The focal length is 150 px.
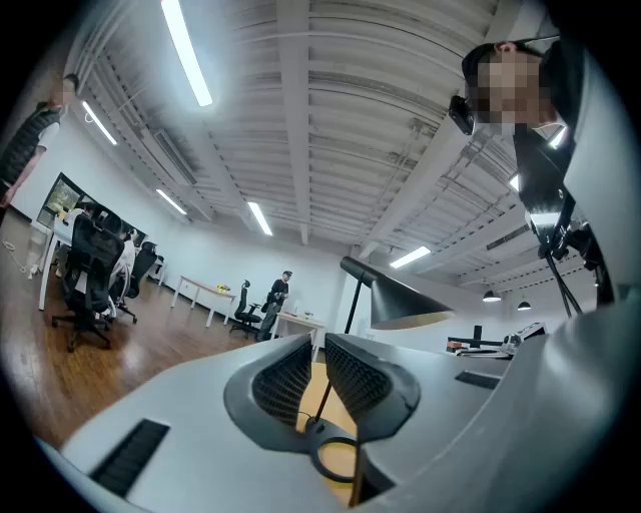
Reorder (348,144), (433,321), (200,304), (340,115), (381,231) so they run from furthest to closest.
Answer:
1. (200,304)
2. (381,231)
3. (348,144)
4. (340,115)
5. (433,321)

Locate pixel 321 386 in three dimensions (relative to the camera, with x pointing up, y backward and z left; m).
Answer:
(-0.544, -0.498, -0.008)

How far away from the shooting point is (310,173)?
2.25m

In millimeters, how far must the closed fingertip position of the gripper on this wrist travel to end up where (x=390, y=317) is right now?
155

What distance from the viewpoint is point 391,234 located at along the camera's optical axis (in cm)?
312.4

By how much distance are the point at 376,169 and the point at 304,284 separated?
2898 millimetres

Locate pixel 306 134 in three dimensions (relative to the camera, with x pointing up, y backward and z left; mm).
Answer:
(1466, -1602, 149)

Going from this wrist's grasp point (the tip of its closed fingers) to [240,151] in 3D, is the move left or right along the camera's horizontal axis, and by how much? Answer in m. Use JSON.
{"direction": "left", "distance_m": 1.266}

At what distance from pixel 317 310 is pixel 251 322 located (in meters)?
1.54

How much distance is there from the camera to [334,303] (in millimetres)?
3638

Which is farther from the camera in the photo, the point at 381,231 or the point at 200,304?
the point at 200,304

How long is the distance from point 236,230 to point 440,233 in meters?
4.97

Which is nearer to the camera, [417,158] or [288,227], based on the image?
[417,158]

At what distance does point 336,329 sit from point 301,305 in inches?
39.02

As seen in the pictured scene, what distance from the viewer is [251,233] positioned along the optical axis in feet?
13.08

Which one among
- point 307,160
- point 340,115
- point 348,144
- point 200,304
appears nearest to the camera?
point 340,115

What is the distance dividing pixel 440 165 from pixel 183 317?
14.664 feet

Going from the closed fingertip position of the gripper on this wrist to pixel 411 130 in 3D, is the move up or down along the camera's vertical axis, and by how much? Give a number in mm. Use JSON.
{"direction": "up", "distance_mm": 1406}

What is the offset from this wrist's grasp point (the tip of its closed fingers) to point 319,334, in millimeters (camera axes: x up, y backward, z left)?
(-1698, -2908, -13)

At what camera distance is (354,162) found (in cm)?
189.1

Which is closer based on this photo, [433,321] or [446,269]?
[433,321]

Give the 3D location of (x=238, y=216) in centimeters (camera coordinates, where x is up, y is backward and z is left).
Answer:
(105.4, -410.6, 236.0)

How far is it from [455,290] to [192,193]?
8.09m

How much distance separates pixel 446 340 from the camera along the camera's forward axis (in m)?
3.29

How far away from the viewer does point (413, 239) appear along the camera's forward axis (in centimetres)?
303.8

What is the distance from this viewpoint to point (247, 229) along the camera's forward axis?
13.159ft

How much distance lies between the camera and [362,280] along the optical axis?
360 mm
